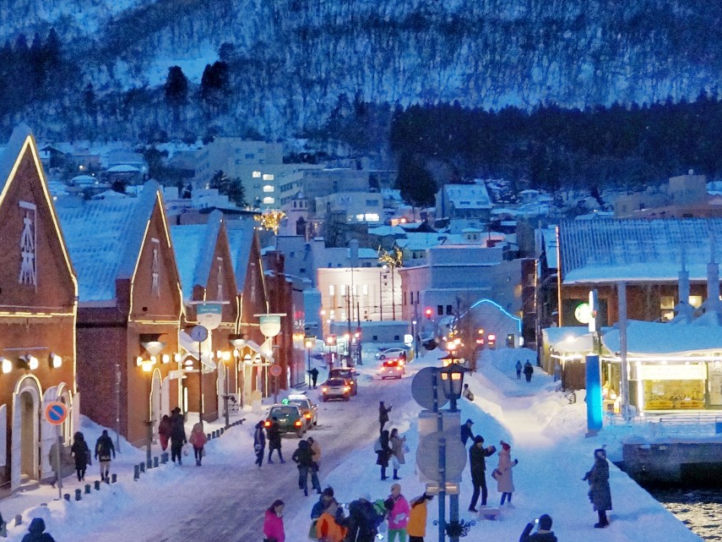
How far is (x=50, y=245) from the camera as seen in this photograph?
3912 cm

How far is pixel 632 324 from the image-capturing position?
60.6m

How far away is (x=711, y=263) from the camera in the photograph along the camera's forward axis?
62.2 metres

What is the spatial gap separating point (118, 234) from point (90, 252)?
4.01ft

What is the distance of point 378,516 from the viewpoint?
81.6 ft

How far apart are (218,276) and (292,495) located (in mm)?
32507

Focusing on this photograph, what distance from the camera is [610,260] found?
78916 mm

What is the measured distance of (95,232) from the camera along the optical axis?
50.4m

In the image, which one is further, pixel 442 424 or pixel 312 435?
pixel 312 435

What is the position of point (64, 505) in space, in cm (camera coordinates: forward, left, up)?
(3006, 596, -473)

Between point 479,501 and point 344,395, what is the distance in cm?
4725

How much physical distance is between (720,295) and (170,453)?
38411 millimetres

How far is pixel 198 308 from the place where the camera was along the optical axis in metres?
54.8

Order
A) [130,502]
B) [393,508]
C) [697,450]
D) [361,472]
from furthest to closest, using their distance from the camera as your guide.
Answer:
[697,450]
[361,472]
[130,502]
[393,508]

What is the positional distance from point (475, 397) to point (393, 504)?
172 ft

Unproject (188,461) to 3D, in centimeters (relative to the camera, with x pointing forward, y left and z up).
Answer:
(4418, 507, -559)

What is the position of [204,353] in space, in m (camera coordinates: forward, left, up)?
(59.86, 6.23, -3.32)

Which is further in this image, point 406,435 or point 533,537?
point 406,435

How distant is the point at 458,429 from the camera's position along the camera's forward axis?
54.4 ft

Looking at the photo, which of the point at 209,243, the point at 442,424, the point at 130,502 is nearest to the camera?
the point at 442,424

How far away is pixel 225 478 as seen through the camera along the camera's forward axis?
39502 mm

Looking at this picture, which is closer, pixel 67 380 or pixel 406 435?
pixel 67 380

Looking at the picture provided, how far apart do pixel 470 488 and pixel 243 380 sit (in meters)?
37.4
